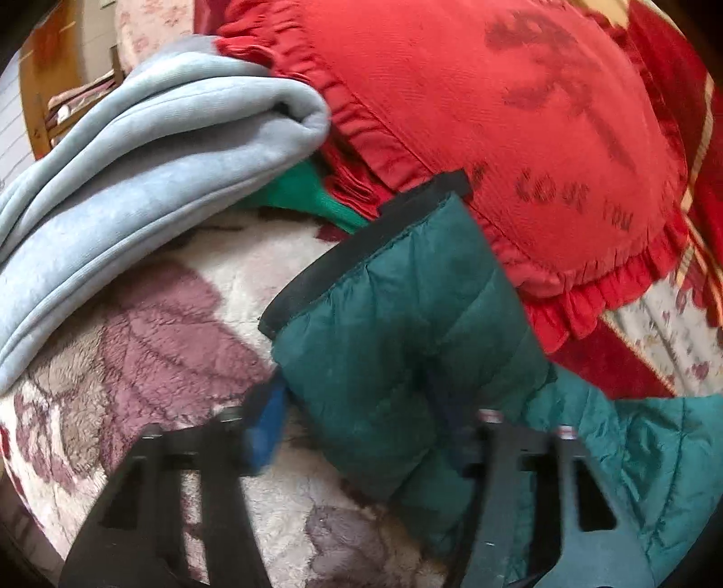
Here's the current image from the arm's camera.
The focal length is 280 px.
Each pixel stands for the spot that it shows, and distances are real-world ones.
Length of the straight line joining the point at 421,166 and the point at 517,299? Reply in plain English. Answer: Going straight from the point at 421,166 to the point at 517,299 covers 8.7cm.
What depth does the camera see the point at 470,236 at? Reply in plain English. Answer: Looking through the camera, the point at 470,236 is about 10.9cm away.
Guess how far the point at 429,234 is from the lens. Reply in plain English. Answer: From where the picture was taken, the point at 429,234 is about 10.0cm away.
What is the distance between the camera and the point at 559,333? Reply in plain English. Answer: In this image, the depth of the point at 559,333 is roughly 17.1cm.
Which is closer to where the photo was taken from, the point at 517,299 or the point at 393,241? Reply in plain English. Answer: In the depth comparison of the point at 517,299 and the point at 393,241, the closer one is the point at 393,241.
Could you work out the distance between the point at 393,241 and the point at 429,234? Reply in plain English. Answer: The distance of the point at 393,241 from the point at 429,234 is about 1.5cm.
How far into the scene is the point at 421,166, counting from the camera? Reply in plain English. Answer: The camera sees the point at 421,166 at a depth of 12.0cm.
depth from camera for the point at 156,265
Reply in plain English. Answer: In camera coordinates, the point at 156,265 has a depth of 11.4cm.
